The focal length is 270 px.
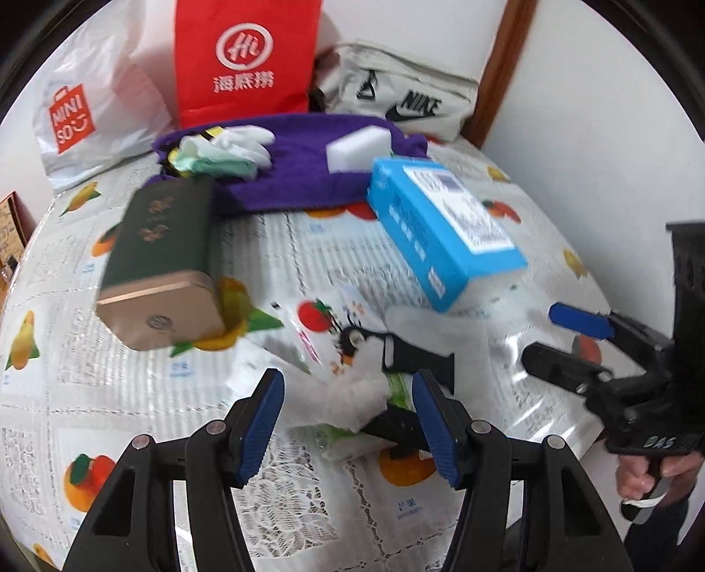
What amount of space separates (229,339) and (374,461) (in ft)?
0.414

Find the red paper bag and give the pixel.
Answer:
[245, 57]

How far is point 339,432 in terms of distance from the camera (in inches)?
5.36

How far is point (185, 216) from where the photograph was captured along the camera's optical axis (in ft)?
0.488

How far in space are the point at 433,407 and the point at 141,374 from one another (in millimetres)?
185

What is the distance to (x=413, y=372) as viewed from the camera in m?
0.165

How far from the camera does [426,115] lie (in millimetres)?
414

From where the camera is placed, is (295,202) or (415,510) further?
(295,202)

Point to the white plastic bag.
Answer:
[88, 101]

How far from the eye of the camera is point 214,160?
0.611 feet

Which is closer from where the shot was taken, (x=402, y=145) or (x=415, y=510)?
(x=415, y=510)

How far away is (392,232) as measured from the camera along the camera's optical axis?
0.250 meters

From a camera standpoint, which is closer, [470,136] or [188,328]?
[188,328]

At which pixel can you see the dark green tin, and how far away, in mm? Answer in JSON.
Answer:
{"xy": [162, 237], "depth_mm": 136}

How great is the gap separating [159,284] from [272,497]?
13.5 centimetres

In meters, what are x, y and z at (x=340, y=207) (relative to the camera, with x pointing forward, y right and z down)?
(0.274, -0.008, -0.105)

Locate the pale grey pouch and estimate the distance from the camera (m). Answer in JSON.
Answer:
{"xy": [406, 99], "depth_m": 0.380}

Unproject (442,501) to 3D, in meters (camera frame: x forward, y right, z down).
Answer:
(0.135, 0.062, 0.128)

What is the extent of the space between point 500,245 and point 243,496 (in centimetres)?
26.0

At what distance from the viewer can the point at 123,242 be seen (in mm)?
129

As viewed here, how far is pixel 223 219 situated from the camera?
0.771ft
